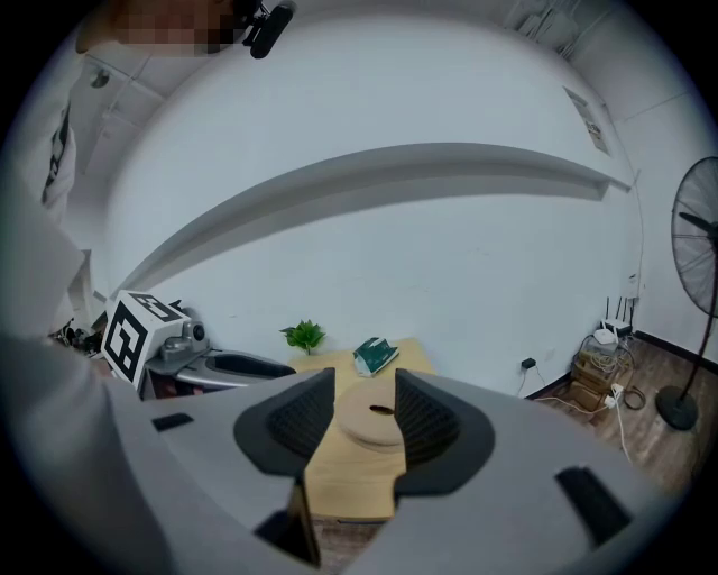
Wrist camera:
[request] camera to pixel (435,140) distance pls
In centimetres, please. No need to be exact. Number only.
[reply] 46
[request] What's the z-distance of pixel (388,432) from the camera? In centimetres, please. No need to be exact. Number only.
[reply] 25
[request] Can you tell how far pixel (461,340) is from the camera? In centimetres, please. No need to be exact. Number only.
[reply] 72
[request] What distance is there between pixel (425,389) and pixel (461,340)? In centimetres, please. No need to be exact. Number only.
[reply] 81
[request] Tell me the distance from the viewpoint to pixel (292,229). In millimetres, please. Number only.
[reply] 713
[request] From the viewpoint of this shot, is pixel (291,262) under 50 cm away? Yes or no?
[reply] no
